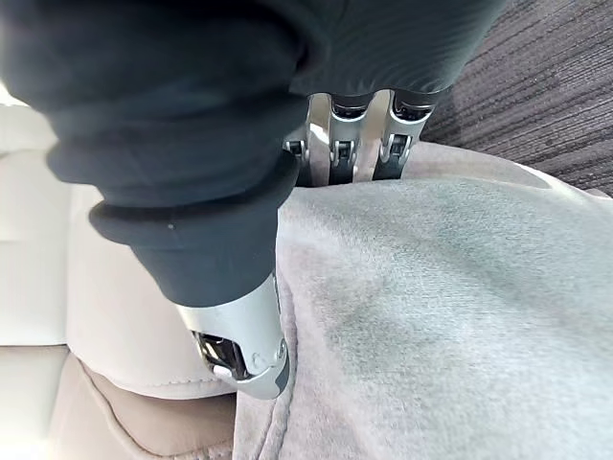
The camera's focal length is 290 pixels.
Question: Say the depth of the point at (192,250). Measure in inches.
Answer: 2.4

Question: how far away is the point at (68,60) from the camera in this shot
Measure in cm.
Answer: 3.4

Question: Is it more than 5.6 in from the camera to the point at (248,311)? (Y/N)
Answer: N.

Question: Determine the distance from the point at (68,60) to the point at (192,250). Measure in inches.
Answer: 1.5

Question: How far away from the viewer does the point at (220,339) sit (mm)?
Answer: 75

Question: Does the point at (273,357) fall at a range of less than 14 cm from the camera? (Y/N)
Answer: Y.

